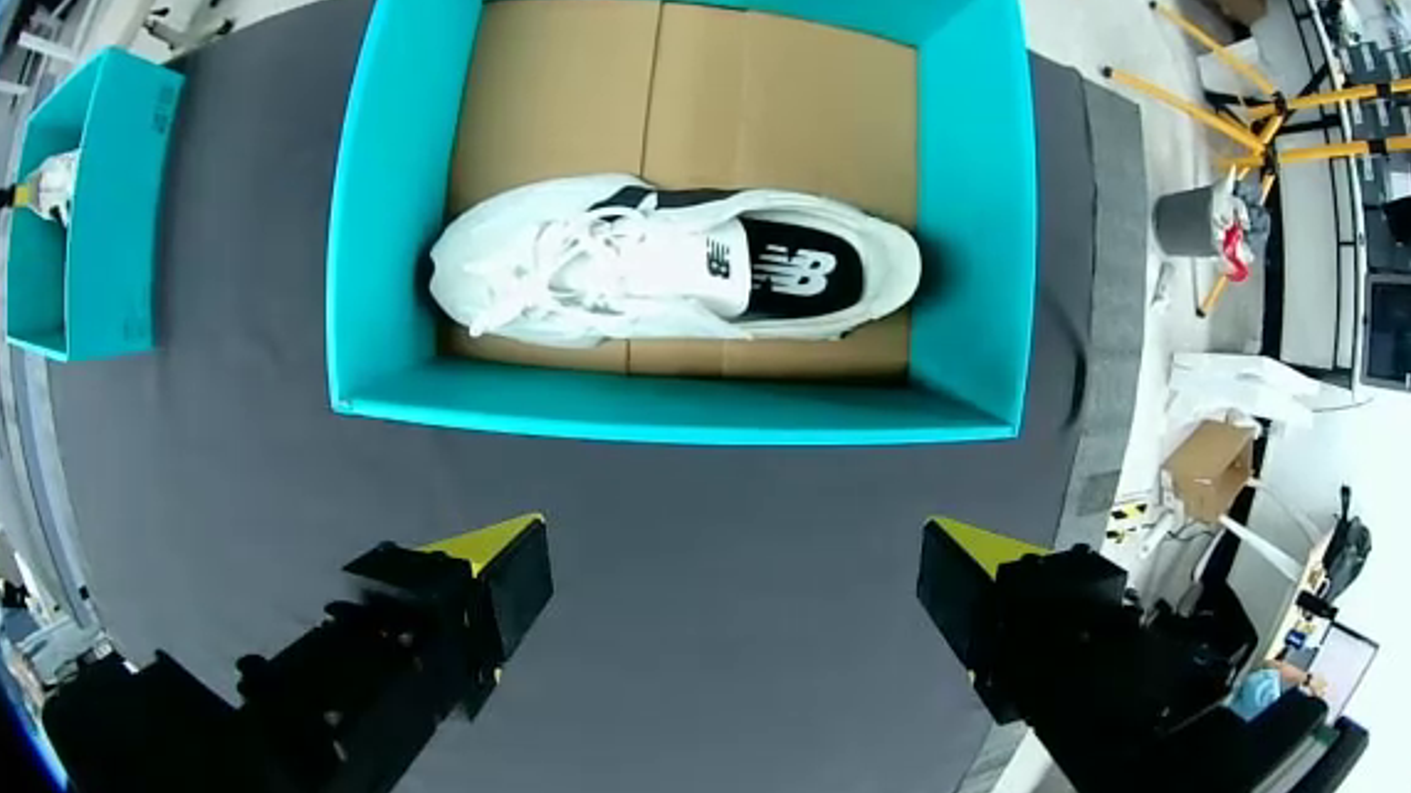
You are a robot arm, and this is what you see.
**Question:** Is pulling the black insole to the right in the photo a way to move it away from the shoe?
**Answer:** yes

**Question:** Which word wrongly describes where the black insole is relative to the shoe, right or left?
**Answer:** left

